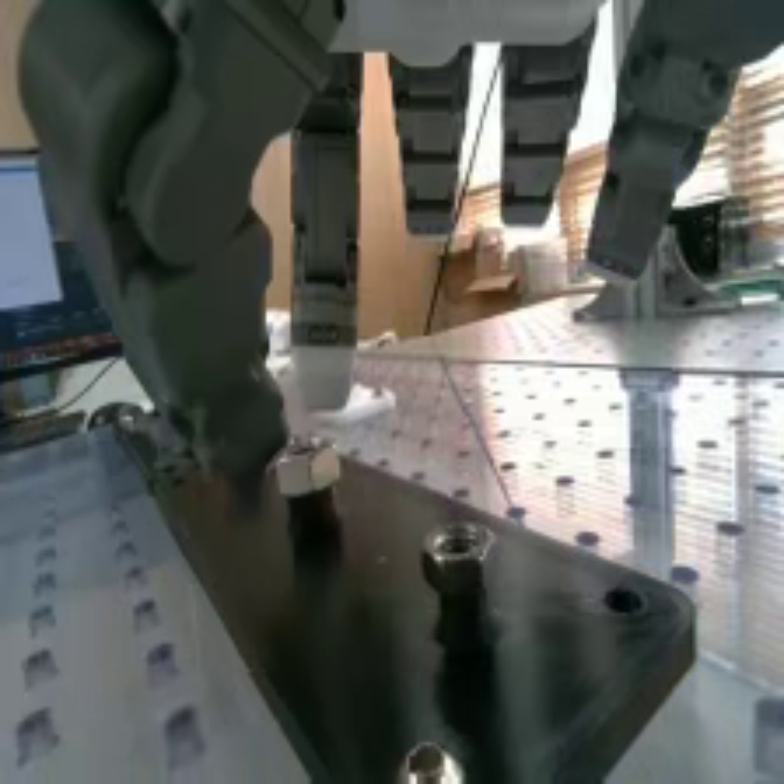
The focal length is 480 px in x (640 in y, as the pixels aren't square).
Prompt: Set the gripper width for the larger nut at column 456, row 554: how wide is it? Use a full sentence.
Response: The width of the larger nut at column 456, row 554 is 1.1 cm.

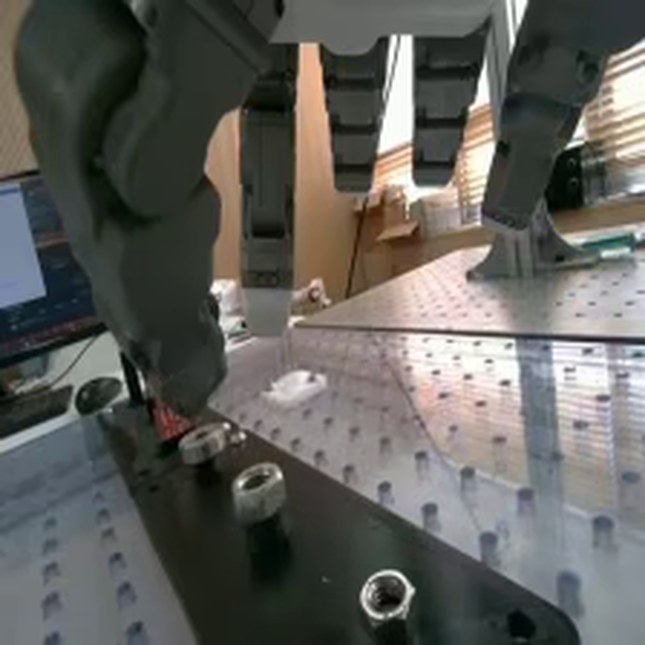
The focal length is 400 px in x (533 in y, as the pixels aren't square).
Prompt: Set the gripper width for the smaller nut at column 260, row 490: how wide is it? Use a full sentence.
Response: The width of the smaller nut at column 260, row 490 is 1.8 cm.

